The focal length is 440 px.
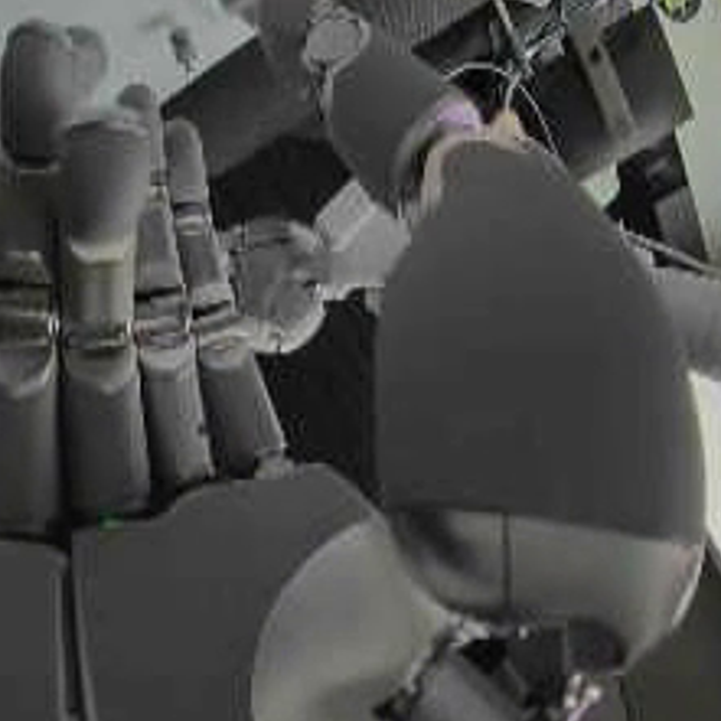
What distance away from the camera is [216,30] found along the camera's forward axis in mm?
259

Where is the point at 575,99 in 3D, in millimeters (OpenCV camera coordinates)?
(640, -556, 1092)

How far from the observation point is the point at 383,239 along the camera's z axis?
33.4 cm

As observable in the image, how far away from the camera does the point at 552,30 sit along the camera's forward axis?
1026 mm

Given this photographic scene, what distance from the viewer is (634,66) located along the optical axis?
3.421 ft

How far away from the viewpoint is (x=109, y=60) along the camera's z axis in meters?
0.210

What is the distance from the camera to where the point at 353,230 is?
327 mm

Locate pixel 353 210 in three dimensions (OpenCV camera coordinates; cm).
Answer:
(-0.4, -9.0, 32.2)

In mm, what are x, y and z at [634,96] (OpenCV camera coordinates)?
(831, -558, 1063)

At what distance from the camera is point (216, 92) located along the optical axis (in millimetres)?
379

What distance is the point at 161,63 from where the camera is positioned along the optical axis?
10.05 inches

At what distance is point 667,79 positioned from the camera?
1.016 meters
